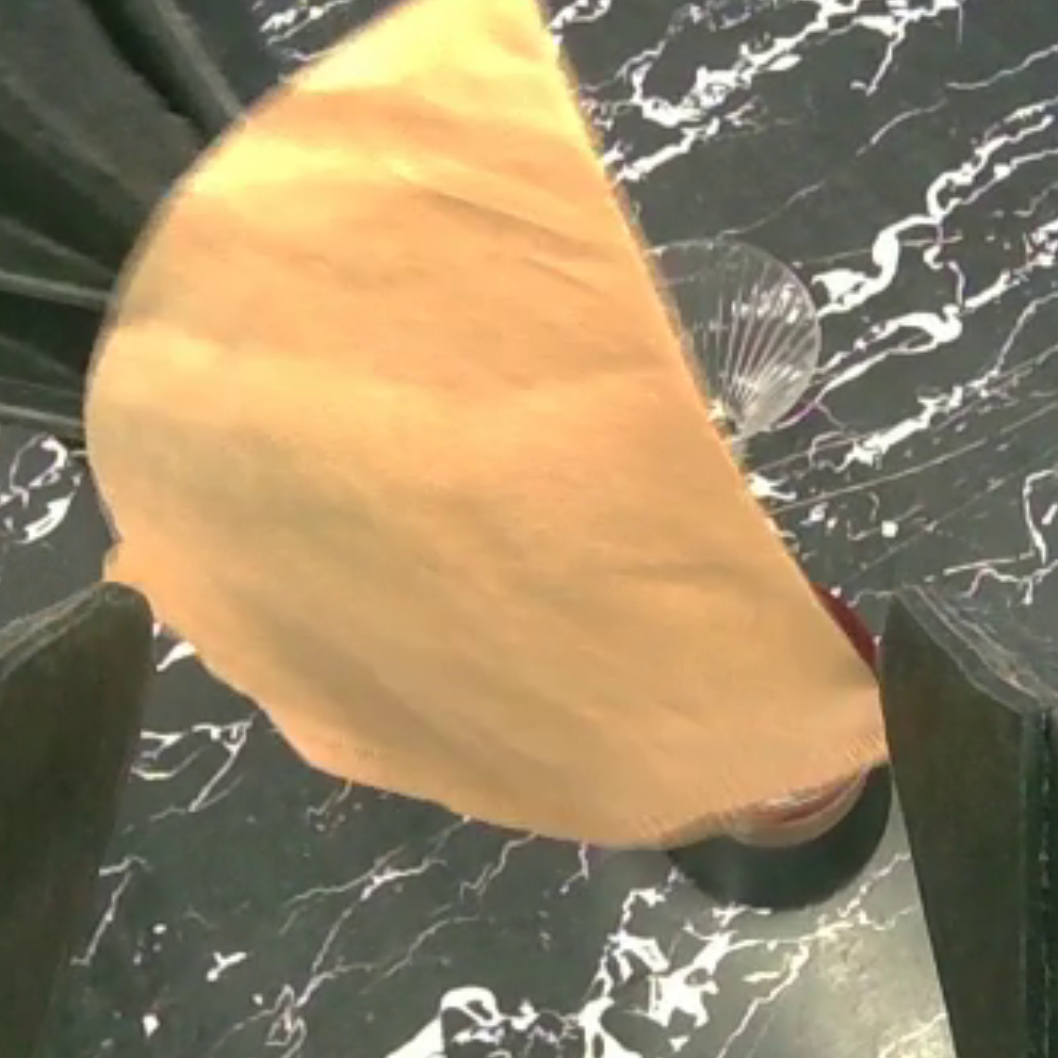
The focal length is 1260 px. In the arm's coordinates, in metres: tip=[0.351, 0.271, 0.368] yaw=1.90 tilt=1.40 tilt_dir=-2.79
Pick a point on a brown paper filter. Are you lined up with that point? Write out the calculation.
Brown paper filter: at (420, 477)
Spot straight below the gripper: (512, 607)
Gap right in the image ≈ -0.007 m
Gap up in the image ≈ 0.008 m
Image right, in the arm's axes = (cos(yaw), sin(yaw)) = (cos(1.90), sin(1.90)) = (-0.323, 0.946)
Image up, in the arm's axes = (-sin(yaw), cos(yaw)) = (-0.946, -0.323)
Move = gap right · image right + gap up · image up = -0.007 · (-0.323, 0.946) + 0.008 · (-0.946, -0.323) = (-0.005, -0.009) m
New position = tip + move = (0.351, 0.271) + (-0.005, -0.009) = (0.346, 0.262) m
Length of the move = √((-0.005)² + (-0.009)²) = 0.010 m
Lined up (within 0.02 m)? 0.010 < 0.02, so yes
